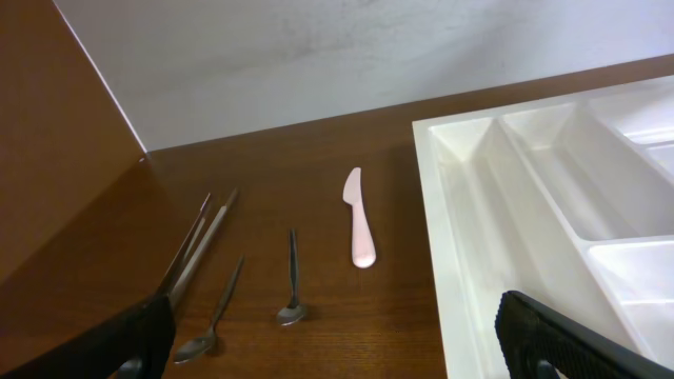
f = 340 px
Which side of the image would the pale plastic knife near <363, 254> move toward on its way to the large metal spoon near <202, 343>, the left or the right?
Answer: Left
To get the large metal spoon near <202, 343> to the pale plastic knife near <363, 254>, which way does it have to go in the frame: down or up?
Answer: Up
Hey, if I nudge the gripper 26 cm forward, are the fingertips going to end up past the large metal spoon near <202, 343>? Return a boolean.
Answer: True
